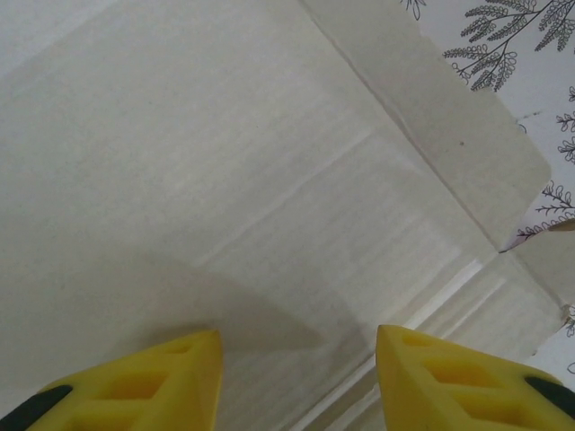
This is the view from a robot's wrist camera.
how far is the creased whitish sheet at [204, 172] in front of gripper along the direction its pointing about 1.1 in
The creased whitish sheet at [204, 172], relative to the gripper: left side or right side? left
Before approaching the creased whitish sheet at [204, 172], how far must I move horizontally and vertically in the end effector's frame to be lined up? 1.1 in left, 1.5 in up
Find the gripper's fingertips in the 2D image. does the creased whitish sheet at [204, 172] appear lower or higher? higher
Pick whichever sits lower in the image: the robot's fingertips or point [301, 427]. point [301, 427]
